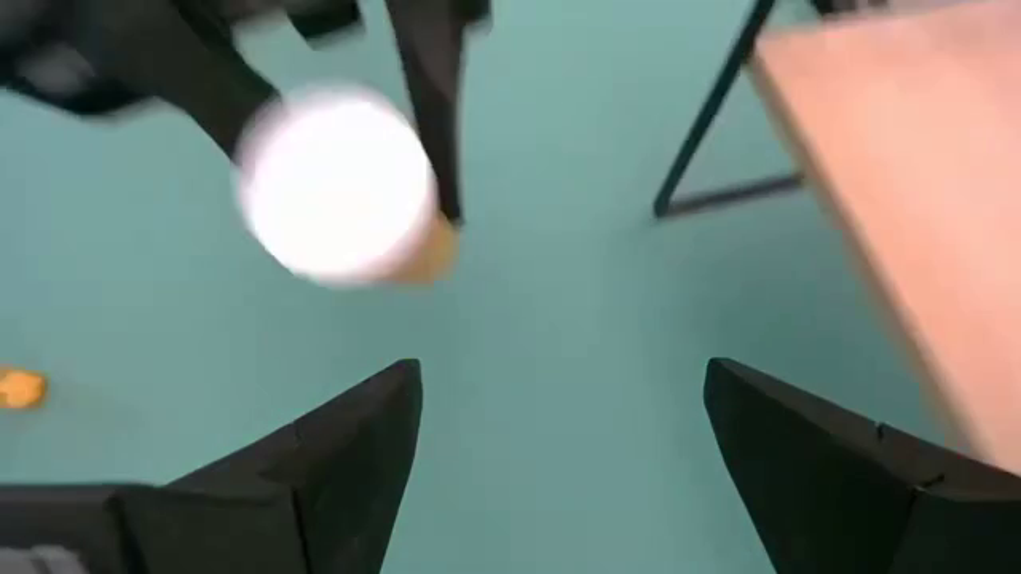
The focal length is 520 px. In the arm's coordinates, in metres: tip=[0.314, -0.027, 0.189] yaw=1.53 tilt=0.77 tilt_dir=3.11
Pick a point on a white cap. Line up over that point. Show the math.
White cap: pixel (339, 185)
Where the gripper would land: (535, 460)
Gap right in the picture ≈ -0.052 m
Gap up in the picture ≈ 0.044 m
Picture right, in the arm's axes = (cos(yaw), sin(yaw)) = (cos(1.53), sin(1.53)) = (0.041, 0.999)
Picture up, in the arm's axes = (-sin(yaw), cos(yaw)) = (-0.999, 0.041)
Move = gap right × picture right + gap up × picture up = -0.052 × (0.041, 0.999) + 0.044 × (-0.999, 0.041) = (-0.046, -0.050) m
Target = tip + move = (0.314, -0.027) + (-0.046, -0.050) = (0.268, -0.077) m
Length of the move = √((-0.046)² + (-0.050)²) = 0.068 m
Already lined up (within 0.02 m)? 0.068 ≥ 0.02, so no
